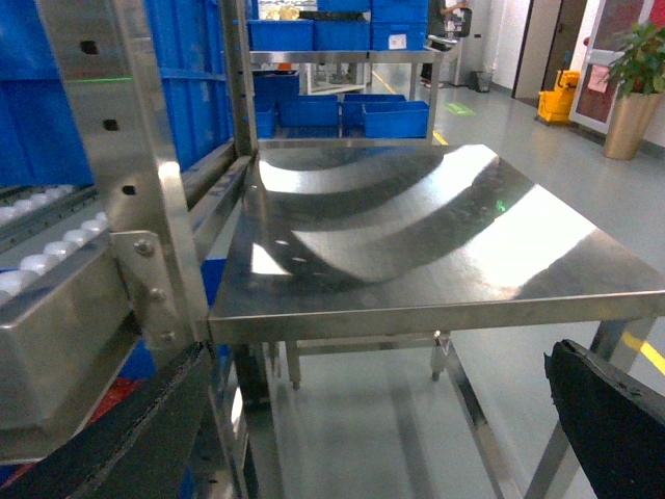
**If I'm looking through this camera, how far away is the point at <584, 241>?**
About 568 millimeters.

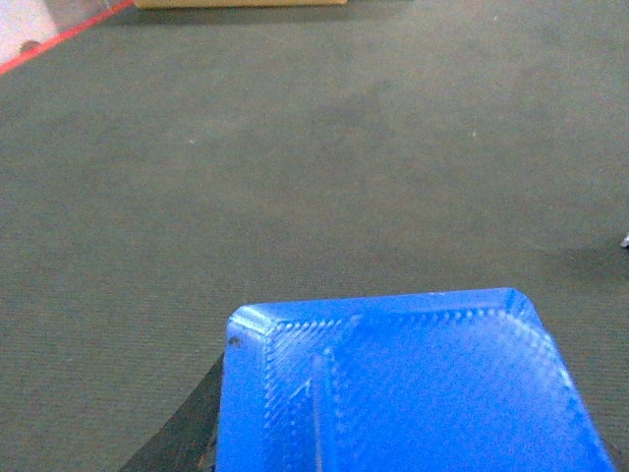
**If I'm looking through this camera, how far away is the point at <118, 334>?**
About 246 millimeters.

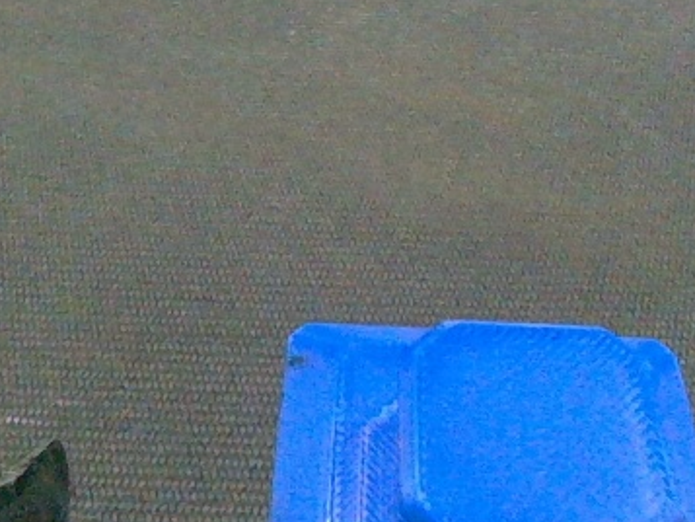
**If I'm looking through this camera, how far away is the point at <203, 76>?**
About 244 millimeters.

